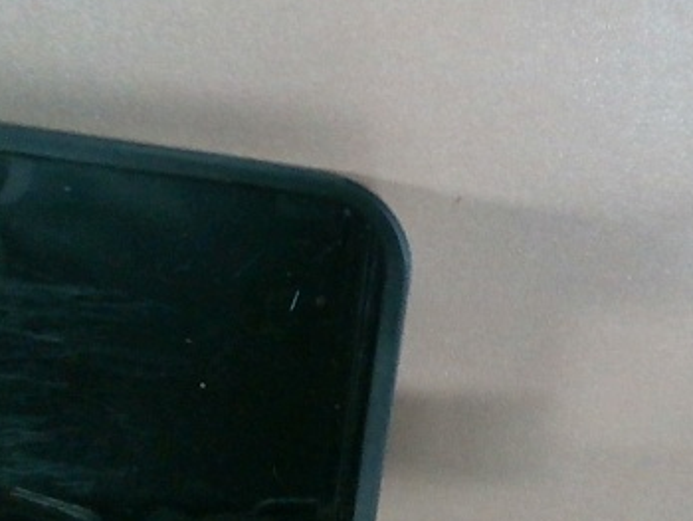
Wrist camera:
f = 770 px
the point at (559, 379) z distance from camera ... 216 millimeters
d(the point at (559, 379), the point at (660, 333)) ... 32 millimeters
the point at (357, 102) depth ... 207 millimeters
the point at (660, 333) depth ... 210 millimeters
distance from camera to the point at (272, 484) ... 214 millimeters
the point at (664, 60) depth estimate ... 196 millimeters
